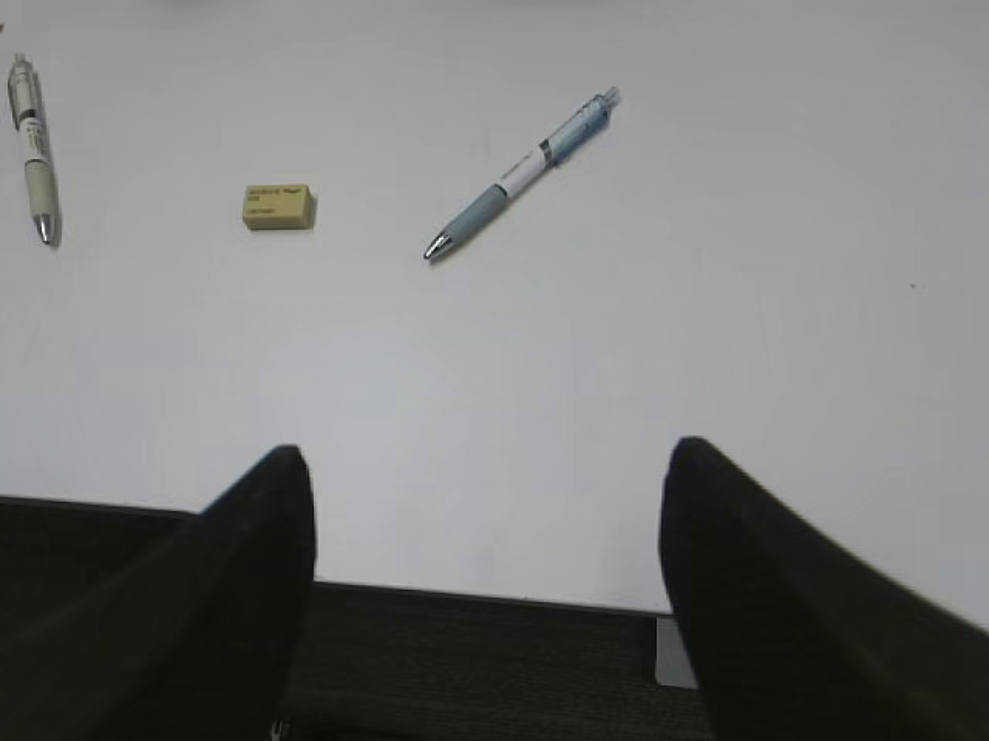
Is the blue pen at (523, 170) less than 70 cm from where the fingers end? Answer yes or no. yes
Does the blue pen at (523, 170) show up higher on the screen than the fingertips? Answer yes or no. yes
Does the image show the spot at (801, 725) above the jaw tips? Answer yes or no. no
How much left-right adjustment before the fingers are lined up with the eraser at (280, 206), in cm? 10.1 cm to the left
